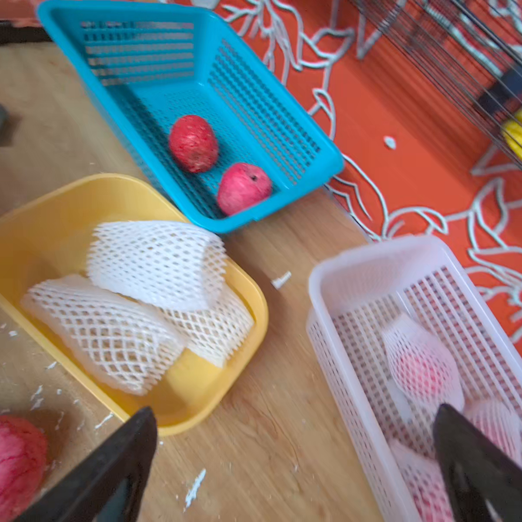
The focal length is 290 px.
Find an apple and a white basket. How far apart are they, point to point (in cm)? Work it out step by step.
Apple: at (245, 187), depth ≈ 38.9 cm
White basket: at (405, 274), depth ≈ 47.2 cm
Offset in the image plane ≈ 26.8 cm
Depth offset = 47.2 - 38.9 = 8.3 cm
Straight-line distance = sqrt(offset in the image plane^2 + depth offset^2) = sqrt(26.8^2 + 8.3^2) = 28.1 cm
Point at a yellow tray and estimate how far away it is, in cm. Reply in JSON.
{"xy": [31, 247], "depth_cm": 29.3}
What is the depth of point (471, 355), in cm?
42.3
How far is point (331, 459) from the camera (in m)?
0.339
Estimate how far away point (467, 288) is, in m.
0.422
